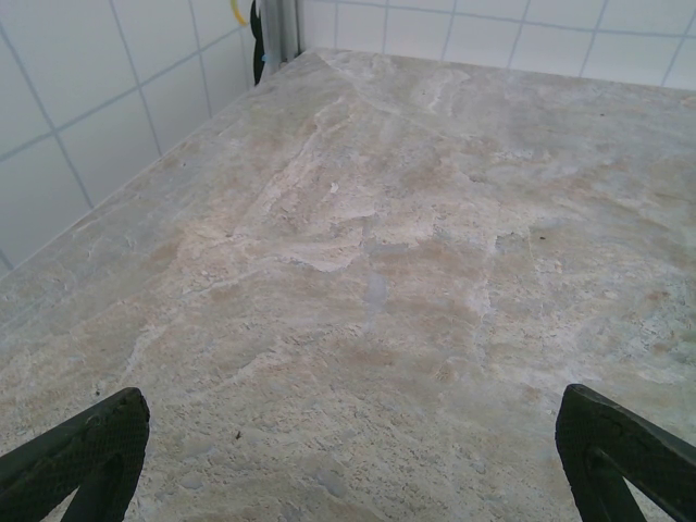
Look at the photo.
How far would I have to move to get from the spot at pixel x=633, y=331 to the spot at pixel x=498, y=415 in a straight line, in mm? Reply in plain English.
Close to 81 millimeters.

So how far is the spot at pixel x=351, y=24 from the spot at pixel x=455, y=420, in mm? Reply in plain English.
About 485 millimeters.

The spot at pixel x=483, y=395 closer than 230 millimeters to the lens?
Yes.

